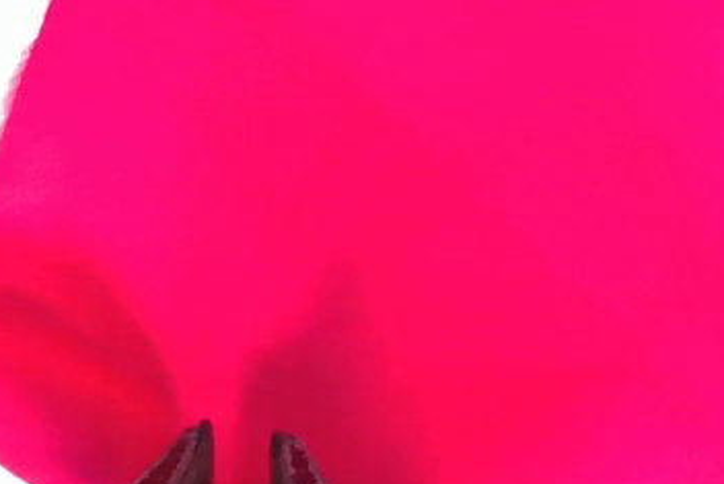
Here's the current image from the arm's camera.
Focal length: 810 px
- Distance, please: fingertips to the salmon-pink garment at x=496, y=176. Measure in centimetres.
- It's 6.7 cm.
